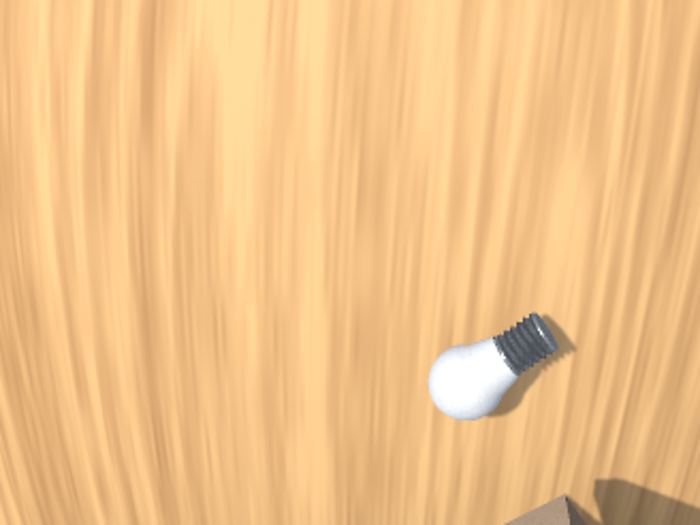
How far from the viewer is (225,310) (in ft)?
0.636

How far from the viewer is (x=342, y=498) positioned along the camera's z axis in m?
0.207

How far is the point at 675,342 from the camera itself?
17.5cm

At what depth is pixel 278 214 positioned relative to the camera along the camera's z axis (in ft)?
0.601

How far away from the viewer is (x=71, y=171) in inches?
7.44

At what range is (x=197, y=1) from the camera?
6.68 inches

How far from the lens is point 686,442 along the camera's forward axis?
0.602ft
